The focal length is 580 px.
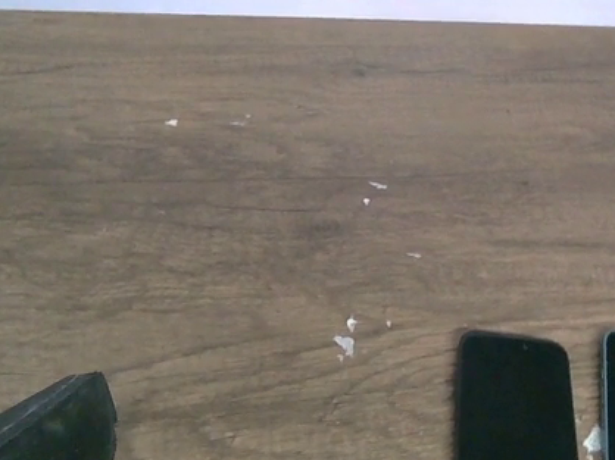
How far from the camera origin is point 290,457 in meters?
0.34

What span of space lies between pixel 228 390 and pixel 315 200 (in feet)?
0.52

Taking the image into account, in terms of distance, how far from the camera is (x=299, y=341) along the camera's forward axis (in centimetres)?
37.9

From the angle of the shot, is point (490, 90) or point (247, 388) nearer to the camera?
point (247, 388)

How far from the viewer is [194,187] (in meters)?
0.46

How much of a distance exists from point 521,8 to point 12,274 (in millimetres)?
538

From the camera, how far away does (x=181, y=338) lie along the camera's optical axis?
0.38 m

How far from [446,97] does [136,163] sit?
28.0 cm

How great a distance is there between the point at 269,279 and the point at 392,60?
0.901 feet

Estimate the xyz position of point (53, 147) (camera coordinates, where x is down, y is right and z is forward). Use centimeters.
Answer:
(-6.7, -20.2, 48.4)

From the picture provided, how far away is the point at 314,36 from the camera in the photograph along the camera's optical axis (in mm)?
582

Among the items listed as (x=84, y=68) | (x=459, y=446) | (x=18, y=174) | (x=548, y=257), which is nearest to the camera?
(x=459, y=446)

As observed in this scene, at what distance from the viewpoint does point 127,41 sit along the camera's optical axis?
571 millimetres

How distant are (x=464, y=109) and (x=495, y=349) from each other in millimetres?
242

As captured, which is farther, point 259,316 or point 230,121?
point 230,121

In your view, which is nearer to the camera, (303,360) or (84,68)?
(303,360)

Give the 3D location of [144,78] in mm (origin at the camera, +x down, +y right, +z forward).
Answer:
(-138, -147, 537)

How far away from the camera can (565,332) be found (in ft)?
1.24

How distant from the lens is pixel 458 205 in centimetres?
44.7

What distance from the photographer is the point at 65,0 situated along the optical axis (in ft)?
1.94

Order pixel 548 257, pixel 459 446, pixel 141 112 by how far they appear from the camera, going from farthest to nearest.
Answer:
pixel 141 112 → pixel 548 257 → pixel 459 446

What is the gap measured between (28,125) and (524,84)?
446 mm

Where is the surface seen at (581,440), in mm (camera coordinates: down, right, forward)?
(128, 166, 338)
